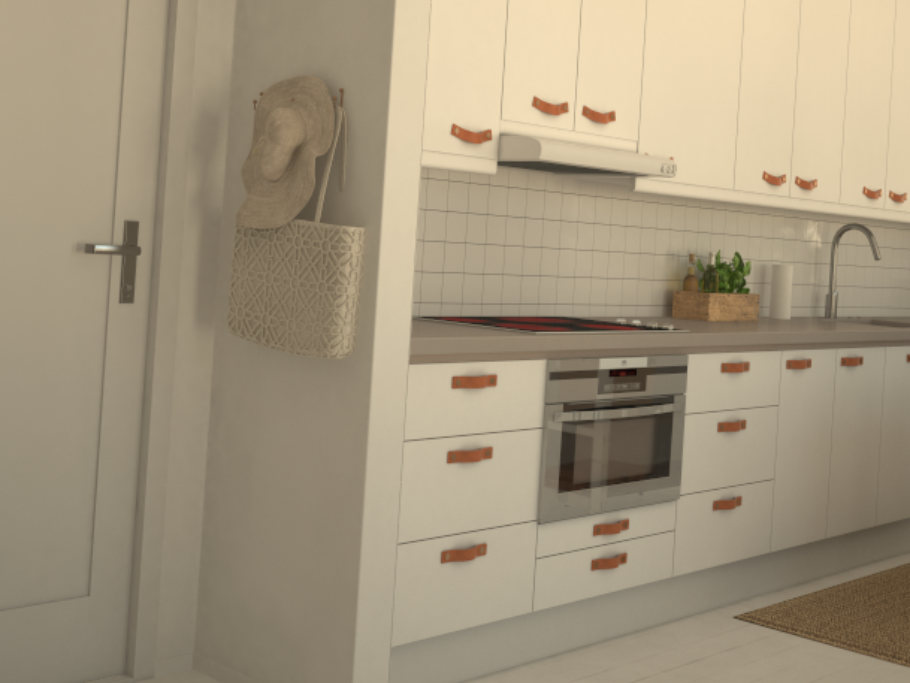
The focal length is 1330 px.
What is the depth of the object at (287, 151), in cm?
327.1
